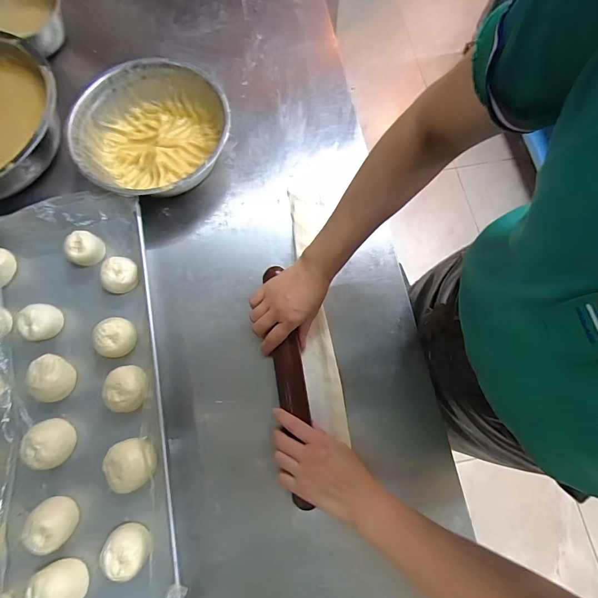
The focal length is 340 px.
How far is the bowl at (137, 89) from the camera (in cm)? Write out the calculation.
Edge pixels: (65, 130), (230, 130)
Real size ≈ 28.0 cm
Size in pixels = 230 - 65 = 165 px
Depth = focal length × real size / size in pixels = 340 × 28.0 / 165 = 57.7 cm
